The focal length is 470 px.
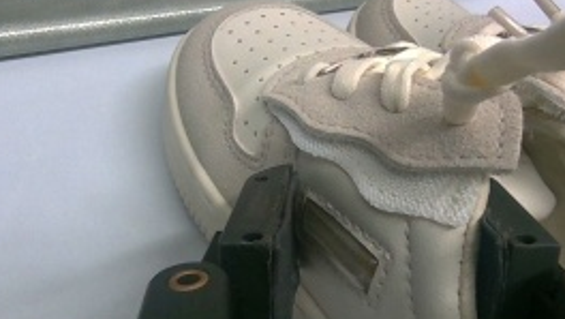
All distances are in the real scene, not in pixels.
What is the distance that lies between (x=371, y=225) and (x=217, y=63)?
0.227 feet

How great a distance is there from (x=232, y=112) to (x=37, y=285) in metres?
0.063

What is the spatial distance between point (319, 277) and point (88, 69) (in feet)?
0.368

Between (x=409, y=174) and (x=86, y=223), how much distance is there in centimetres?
8.8

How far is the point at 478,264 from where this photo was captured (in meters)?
0.077

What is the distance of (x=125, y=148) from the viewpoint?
0.479ft

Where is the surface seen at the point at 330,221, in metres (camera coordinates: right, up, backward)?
(0.010, -0.012, -0.092)

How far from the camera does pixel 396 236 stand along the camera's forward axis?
0.268 feet

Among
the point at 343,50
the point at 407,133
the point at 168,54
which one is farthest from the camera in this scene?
the point at 168,54

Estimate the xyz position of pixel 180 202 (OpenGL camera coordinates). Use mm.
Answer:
(-29, -13, -137)

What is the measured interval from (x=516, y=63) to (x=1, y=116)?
0.458ft

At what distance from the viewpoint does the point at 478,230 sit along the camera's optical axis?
0.078 metres

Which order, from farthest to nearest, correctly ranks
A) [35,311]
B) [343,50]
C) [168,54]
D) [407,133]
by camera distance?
1. [168,54]
2. [343,50]
3. [35,311]
4. [407,133]

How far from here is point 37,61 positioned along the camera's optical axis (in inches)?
6.30

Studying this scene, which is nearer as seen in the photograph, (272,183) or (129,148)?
(272,183)

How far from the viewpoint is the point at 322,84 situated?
104 mm

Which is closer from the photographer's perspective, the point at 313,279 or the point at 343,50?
the point at 313,279

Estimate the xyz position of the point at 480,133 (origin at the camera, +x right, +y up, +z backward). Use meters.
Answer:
(0.036, 0.005, -0.082)

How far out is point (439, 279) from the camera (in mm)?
77

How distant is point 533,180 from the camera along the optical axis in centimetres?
10.1

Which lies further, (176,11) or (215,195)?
(176,11)

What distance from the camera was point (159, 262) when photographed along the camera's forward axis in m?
0.126

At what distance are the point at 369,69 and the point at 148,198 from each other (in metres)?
0.074
